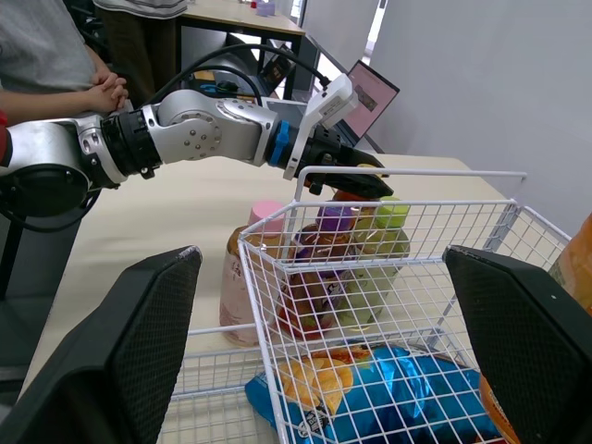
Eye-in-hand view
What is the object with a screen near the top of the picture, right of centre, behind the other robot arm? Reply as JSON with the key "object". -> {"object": "laptop"}
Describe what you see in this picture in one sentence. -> Your two black gripper fingers frame a white wire basket holding snack bags, with colorful-capped bottles behind it on a table, another robot arm reaching over them, and people standing in the background.
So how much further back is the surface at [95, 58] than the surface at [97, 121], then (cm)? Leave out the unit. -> 66.4
